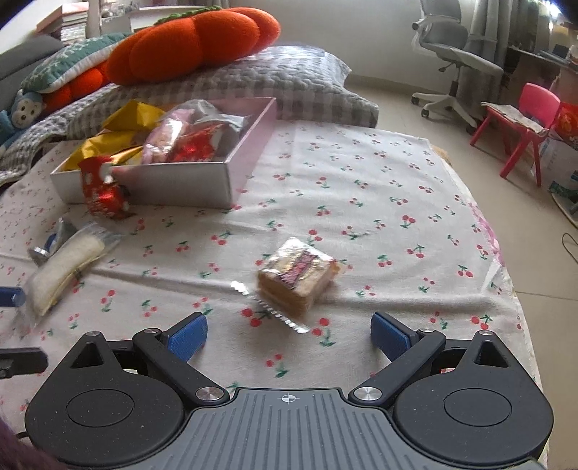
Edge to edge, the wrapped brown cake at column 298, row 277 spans 3.8 cm.
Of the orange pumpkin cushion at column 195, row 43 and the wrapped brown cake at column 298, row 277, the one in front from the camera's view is the wrapped brown cake.
